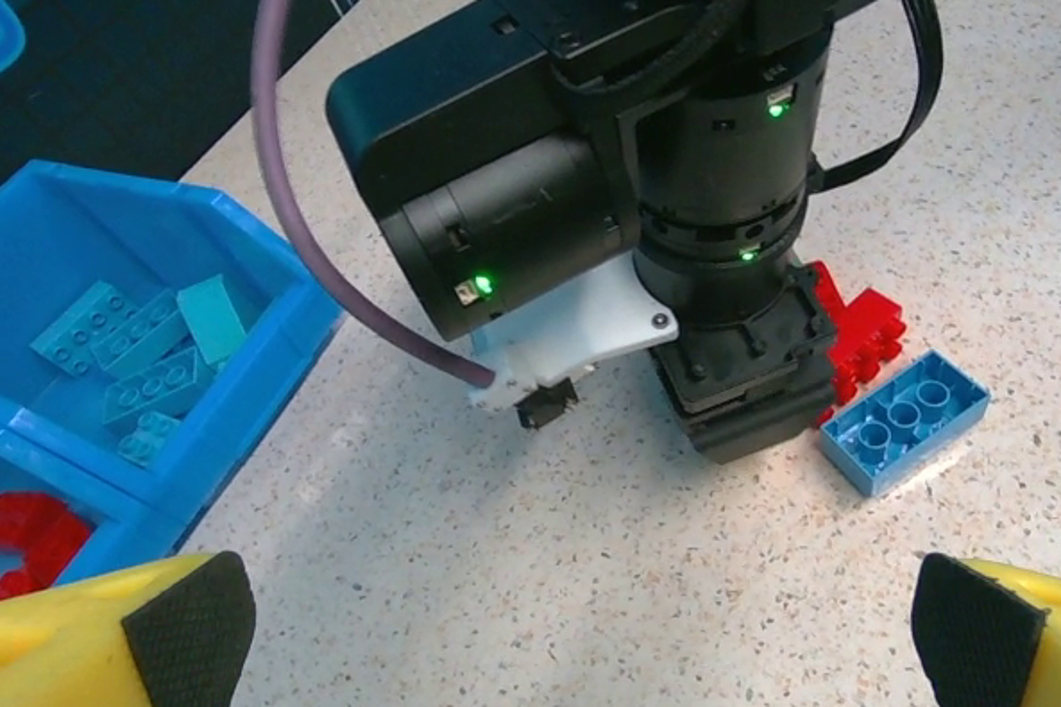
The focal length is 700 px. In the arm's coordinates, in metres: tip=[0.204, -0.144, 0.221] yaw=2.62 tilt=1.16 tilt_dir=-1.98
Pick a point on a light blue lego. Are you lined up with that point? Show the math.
Light blue lego: pixel (900, 425)
Where the gripper would land, going straight down: below the image
Offset right in the image ≈ 0.087 m
Offset up in the image ≈ 0.123 m
Image right, in the arm's axes = (cos(yaw), sin(yaw)) = (cos(2.62), sin(2.62)) = (-0.867, 0.498)
Image up, in the arm's axes = (-sin(yaw), cos(yaw)) = (-0.498, -0.867)
Move = offset right × image right + offset up × image up = 0.087 × (-0.867, 0.498) + 0.123 × (-0.498, -0.867) = (-0.137, -0.063) m
New position = tip + move = (0.204, -0.144) + (-0.137, -0.063) = (0.067, -0.207) m
Length of the move = √((-0.137)² + (-0.063)²) = 0.151 m
Lined up (within 0.02 m)? 0.151 ≥ 0.02, so no
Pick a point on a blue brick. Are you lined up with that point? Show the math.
Blue brick: pixel (172, 383)
Where the gripper would land, going straight down: below the image
Offset right in the image ≈ -0.309 m
Offset up in the image ≈ 0.209 m
Image right, in the arm's axes = (cos(yaw), sin(yaw)) = (cos(2.62), sin(2.62)) = (-0.867, 0.498)
Image up, in the arm's axes = (-sin(yaw), cos(yaw)) = (-0.498, -0.867)
Move = offset right × image right + offset up × image up = -0.309 × (-0.867, 0.498) + 0.209 × (-0.498, -0.867) = (0.164, -0.335) m
New position = tip + move = (0.204, -0.144) + (0.164, -0.335) = (0.368, -0.479) m
Length of the move = √(0.164² + (-0.335)²) = 0.373 m
Lined up (within 0.02 m)? 0.373 ≥ 0.02, so no
